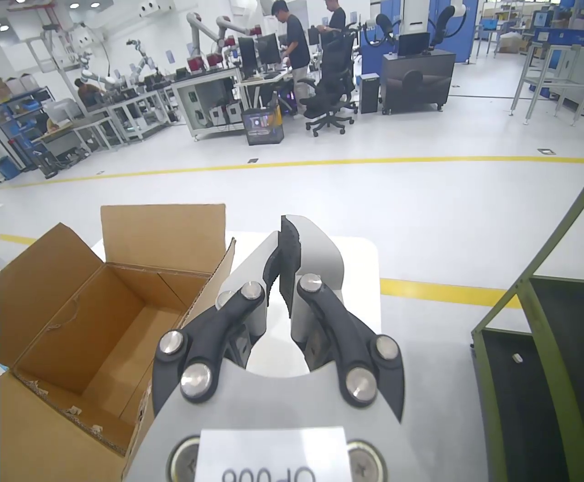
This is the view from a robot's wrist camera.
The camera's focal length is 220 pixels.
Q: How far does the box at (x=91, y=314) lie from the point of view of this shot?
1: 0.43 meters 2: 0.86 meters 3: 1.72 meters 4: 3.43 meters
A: 1
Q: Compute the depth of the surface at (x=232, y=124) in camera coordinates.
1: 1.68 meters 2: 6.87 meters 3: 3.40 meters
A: 3
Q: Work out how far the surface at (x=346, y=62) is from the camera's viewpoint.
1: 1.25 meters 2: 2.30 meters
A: 2
